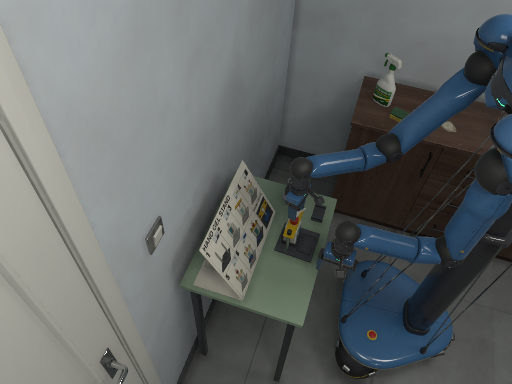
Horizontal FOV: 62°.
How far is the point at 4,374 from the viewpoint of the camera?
2.494 feet

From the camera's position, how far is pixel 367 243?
4.135 feet

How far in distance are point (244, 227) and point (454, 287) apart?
0.857 meters

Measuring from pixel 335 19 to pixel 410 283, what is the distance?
1.431 m

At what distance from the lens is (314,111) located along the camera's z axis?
9.052 ft

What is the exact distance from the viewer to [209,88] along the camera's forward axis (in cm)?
135.8

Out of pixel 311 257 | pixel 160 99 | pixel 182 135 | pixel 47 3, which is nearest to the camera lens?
pixel 47 3

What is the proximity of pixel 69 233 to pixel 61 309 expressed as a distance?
0.181 metres

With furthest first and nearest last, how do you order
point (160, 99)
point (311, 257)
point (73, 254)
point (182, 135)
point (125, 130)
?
1. point (311, 257)
2. point (182, 135)
3. point (160, 99)
4. point (125, 130)
5. point (73, 254)

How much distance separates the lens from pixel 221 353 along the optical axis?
221.6 centimetres

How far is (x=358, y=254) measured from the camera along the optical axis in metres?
2.625

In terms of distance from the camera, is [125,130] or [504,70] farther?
[504,70]

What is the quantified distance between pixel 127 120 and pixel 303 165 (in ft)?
2.010

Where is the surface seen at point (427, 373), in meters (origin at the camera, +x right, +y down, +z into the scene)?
(0.875, 0.926, 2.196)

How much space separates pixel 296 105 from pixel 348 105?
13.14 inches

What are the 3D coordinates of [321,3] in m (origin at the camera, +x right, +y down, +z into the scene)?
(0.339, -0.976, 2.228)

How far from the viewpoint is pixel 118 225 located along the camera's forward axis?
101.3 cm

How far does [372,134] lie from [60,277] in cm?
175.0

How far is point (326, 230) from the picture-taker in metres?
1.757

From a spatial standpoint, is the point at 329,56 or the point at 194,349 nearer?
the point at 194,349

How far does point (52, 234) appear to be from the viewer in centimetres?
77.6

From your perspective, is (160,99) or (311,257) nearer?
(160,99)

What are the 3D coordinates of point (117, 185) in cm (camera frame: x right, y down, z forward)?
(-30.7, -1.4, 95.5)
